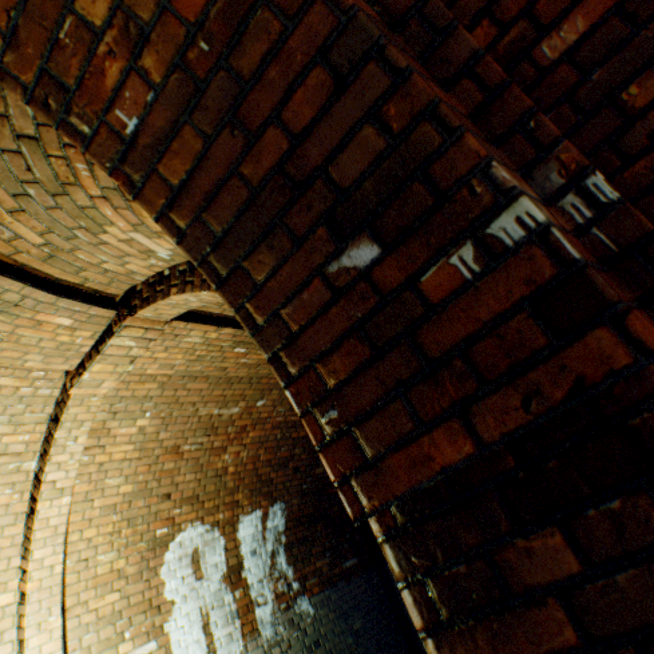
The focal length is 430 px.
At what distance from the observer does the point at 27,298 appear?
2.74m

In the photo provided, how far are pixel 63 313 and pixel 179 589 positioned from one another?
3557 mm

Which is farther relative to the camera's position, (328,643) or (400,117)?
(328,643)

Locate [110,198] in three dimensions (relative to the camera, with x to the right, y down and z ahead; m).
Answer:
(-1.08, -0.64, 2.14)

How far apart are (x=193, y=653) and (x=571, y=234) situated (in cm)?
555

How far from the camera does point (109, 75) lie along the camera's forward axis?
101cm

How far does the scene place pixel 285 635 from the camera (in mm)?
5444

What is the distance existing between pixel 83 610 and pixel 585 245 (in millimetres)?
5153

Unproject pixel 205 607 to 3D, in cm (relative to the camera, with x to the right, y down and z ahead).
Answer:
(-138, 320, 495)

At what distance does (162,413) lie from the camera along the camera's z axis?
4.66m

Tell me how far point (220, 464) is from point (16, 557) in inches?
85.8

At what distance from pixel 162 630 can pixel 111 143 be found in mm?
5136

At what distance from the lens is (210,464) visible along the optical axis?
212 inches

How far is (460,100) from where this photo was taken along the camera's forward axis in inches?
41.7

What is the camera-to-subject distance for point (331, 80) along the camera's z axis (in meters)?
0.89

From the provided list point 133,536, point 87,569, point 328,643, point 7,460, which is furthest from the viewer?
point 328,643

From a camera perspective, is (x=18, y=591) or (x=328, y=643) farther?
(x=328, y=643)

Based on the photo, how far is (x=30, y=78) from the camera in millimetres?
1037

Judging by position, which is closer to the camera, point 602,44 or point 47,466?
point 602,44

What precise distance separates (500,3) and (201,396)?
177 inches

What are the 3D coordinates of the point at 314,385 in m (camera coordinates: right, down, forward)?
(-0.03, 0.14, 1.05)

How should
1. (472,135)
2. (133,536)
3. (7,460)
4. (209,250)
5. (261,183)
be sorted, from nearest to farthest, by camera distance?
(472,135), (261,183), (209,250), (7,460), (133,536)

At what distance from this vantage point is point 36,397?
12.0 ft
